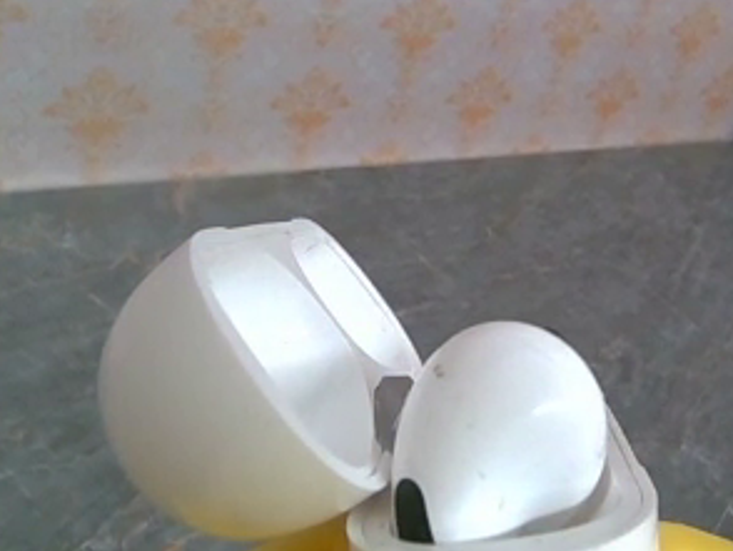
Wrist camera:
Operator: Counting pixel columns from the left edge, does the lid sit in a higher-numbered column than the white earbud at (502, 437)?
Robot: no
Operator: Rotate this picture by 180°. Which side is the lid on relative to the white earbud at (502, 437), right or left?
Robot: right
